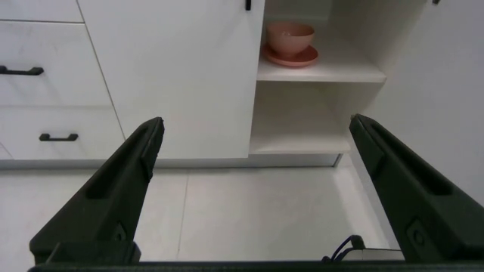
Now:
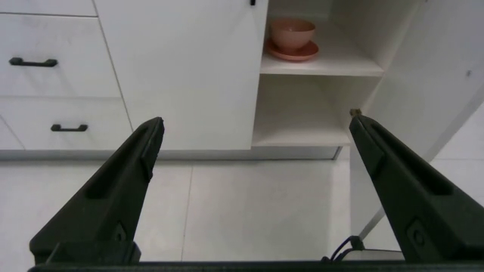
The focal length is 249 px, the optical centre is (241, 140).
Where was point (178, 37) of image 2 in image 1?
[170, 43]
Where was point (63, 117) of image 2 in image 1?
[51, 126]
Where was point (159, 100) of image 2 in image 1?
[151, 108]
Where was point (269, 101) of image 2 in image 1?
[267, 107]
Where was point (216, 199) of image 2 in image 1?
[213, 209]
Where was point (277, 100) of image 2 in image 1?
[275, 106]
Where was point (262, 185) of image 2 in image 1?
[260, 195]
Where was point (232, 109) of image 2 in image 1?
[228, 118]
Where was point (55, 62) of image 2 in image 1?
[41, 70]
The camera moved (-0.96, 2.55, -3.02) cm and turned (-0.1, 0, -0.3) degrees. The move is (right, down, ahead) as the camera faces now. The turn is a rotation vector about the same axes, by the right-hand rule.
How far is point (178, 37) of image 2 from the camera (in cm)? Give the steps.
Same point in image 1: (170, 43)
Lens distortion: small
Corrected for the turn = (170, 43) rotated by (0.1, 0, 0.3) degrees = (170, 42)
Shift in x = 170 - 178 = -8 px, too small to triangulate
Estimated depth ≈ 60.3 cm
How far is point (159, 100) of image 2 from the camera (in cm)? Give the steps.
Same point in image 1: (151, 108)
Lens distortion: small
Corrected for the turn = (151, 108) rotated by (0.1, 0, 0.3) degrees = (151, 107)
Shift in x = 151 - 159 = -8 px, too small to triangulate
Estimated depth ≈ 71.1 cm
